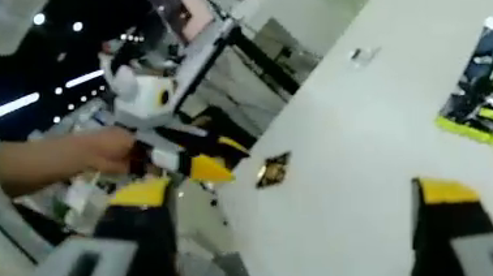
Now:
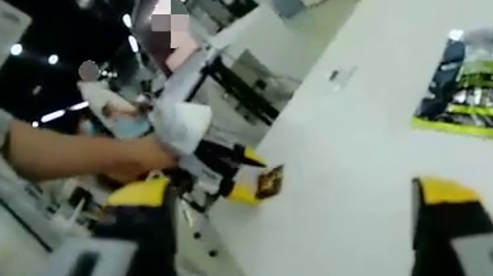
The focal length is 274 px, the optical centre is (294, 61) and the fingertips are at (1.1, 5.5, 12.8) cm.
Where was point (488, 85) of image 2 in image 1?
out of view
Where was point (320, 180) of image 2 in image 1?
[329, 171]
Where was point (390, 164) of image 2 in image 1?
[405, 163]
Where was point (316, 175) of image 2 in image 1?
[325, 165]
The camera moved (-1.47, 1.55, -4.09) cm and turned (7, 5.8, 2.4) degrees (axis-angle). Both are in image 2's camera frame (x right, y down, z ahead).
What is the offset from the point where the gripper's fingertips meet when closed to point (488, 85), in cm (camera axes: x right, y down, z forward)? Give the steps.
Match in image 1: out of view, so can't triangulate
Depth by eye ~ 24.4 cm
Right of the camera ~ 21.3 cm
Down from the camera ~ 2.6 cm
Offset = (right, down, depth) - fingertips = (21.3, 2.6, 24.4) - (1.1, 5.5, 12.8) = (20.2, -2.9, 11.6) cm
Would the fingertips close on that exact spot? no
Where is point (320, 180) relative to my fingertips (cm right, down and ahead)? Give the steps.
Match in image 1: (329, 171)
Lens distortion: small
Corrected for the turn = (329, 171) rotated by (-7, -5.8, -2.4) degrees = (308, 210)
Parallax in y = 210 - 180 = 30 px
Pixels from centre = 210 - 61 = 149 px
Depth = (focal length * move down - pixels from centre * move ahead) / parallax = (274 * 1.55 - 149 * (-4.09)) / 30 = (424.7 - (-609.41)) / 30 = 1034.11 / 30 = 34.5 cm
Right of the camera ~ 3.5 cm
Down from the camera ~ 16.1 cm
Offset = (right, down, depth) - fingertips = (3.5, 16.1, 34.5) - (1.1, 5.5, 12.8) = (2.4, 10.6, 21.7) cm
Would the fingertips close on that exact spot? no
